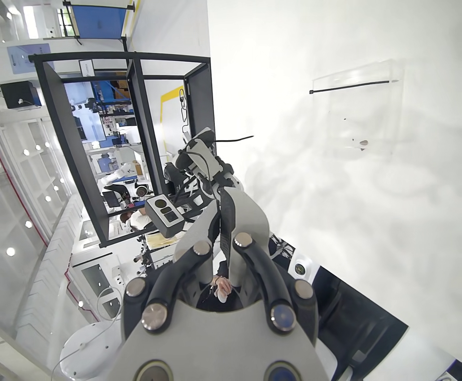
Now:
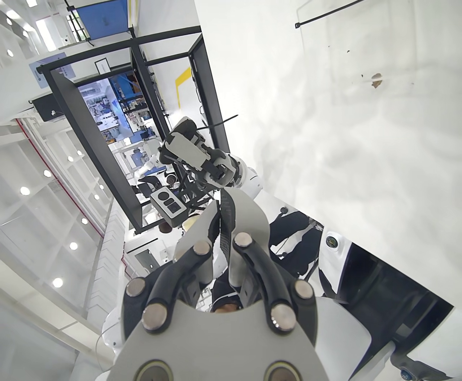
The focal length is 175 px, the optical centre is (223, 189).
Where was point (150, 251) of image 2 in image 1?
[101, 266]
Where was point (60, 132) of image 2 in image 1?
[21, 122]
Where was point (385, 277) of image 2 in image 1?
[344, 304]
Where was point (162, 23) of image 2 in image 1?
[158, 38]
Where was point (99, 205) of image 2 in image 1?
[49, 208]
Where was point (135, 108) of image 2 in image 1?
[113, 113]
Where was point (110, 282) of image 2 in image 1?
[48, 300]
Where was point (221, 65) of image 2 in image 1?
[226, 98]
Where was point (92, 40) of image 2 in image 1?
[80, 39]
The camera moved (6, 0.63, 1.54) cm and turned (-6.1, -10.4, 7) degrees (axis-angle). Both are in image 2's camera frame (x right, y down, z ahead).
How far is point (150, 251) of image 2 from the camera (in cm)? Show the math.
Same point in image 1: (101, 266)
Lens distortion: small
Without the rotation = (101, 266) rotated by (6.1, 10.4, -7) degrees = (155, 249)
Disparity in x = 155 − 150 = 5 px, too small to triangulate
Depth ≈ 462.2 cm
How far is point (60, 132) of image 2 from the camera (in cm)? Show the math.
Same point in image 1: (21, 122)
Lens distortion: too large to triangulate
Depth ≈ 395.0 cm
